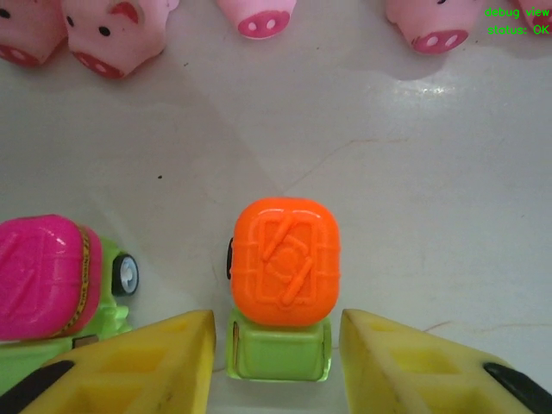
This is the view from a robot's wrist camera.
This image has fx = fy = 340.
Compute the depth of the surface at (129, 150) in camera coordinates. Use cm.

11.6 cm

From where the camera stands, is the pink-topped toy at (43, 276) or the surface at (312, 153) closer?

the pink-topped toy at (43, 276)

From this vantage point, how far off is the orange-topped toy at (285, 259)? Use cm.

7.4 cm

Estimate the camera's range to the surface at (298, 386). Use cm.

10.4 cm

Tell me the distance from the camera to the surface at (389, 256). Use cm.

11.0 cm

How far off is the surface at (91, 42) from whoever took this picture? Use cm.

10.3 cm

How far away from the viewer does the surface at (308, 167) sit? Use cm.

11.5 cm

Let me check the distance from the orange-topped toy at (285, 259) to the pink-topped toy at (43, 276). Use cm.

5.5 cm

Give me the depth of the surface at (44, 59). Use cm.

11.7 cm

